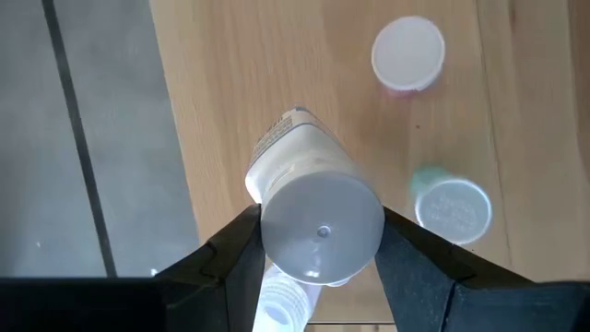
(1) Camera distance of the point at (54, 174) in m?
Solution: 1.551m
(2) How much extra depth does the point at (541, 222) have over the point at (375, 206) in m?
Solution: 0.201m
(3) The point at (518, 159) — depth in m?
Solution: 0.287m
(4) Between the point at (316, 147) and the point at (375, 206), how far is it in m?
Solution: 0.034m
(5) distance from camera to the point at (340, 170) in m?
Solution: 0.089m
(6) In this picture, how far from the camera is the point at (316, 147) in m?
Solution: 0.112m
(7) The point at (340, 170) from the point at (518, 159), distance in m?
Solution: 0.283m
